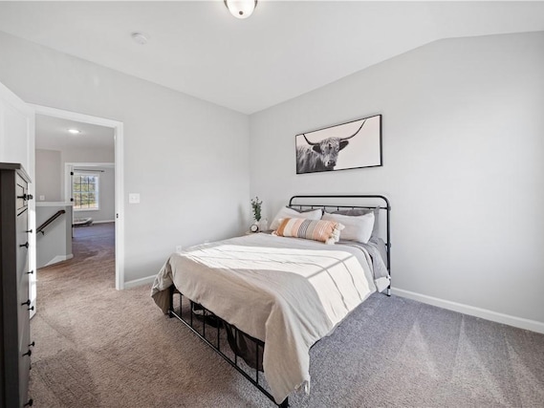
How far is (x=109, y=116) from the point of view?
2.87 metres

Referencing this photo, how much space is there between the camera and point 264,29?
2260 mm

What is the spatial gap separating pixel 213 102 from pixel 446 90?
127 inches

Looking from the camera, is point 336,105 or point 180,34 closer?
point 180,34

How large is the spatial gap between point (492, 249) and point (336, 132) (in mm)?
2137

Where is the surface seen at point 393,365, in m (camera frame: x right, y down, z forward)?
(0.86, 1.15, 1.70)

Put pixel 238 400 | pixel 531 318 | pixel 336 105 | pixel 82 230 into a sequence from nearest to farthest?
1. pixel 238 400
2. pixel 531 318
3. pixel 336 105
4. pixel 82 230

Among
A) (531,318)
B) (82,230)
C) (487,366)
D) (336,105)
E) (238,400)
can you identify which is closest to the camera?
(238,400)

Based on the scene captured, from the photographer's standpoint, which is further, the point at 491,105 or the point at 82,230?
the point at 82,230

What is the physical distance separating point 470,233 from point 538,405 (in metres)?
1.40

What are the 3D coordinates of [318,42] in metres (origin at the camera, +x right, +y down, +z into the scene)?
(0.48, -1.71, 2.49)

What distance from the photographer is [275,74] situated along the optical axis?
10.2 ft

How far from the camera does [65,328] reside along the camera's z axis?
206cm

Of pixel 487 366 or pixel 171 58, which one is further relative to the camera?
pixel 171 58

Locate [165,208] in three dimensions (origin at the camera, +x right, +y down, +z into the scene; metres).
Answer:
(-1.60, 0.07, 3.41)

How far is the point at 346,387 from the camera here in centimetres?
150

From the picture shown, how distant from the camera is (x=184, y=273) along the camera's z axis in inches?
75.4

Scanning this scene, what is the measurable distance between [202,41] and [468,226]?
3.32 m

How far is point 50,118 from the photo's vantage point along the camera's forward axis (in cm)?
398

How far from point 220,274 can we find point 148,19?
7.77 ft

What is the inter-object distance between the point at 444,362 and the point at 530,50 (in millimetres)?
2727

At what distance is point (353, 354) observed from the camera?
180 cm

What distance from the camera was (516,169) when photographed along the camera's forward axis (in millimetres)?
2194
